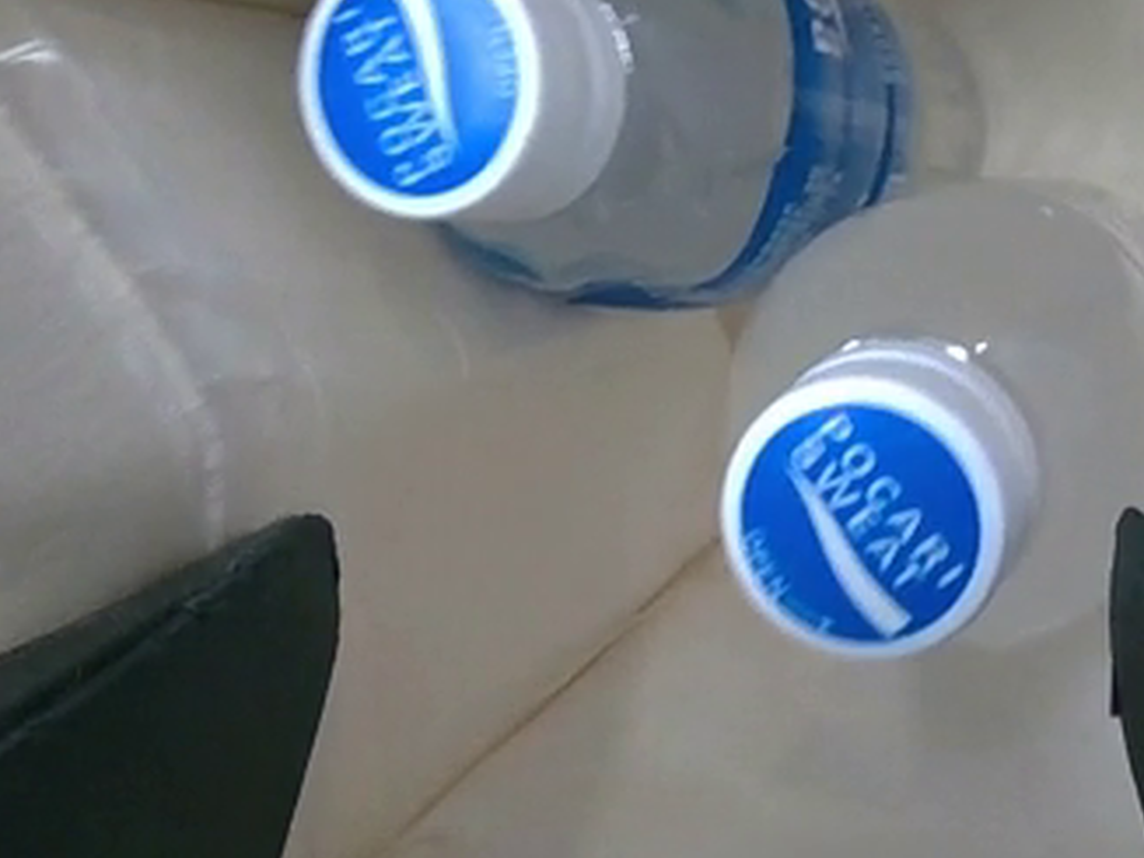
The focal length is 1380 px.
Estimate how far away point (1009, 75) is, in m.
0.326
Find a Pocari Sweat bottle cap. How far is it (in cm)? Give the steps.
Position in the image: (463, 75)
Edge pixels: (299, 78), (624, 78)
Span in the image = 624 - 299 = 325 px
Physical span: about 3.5 cm
Depth = focal length * physical span / span in the image = 1380 * 3.5 / 325 = 14.9 cm
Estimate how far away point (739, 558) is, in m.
0.141
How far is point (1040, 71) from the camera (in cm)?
32.5
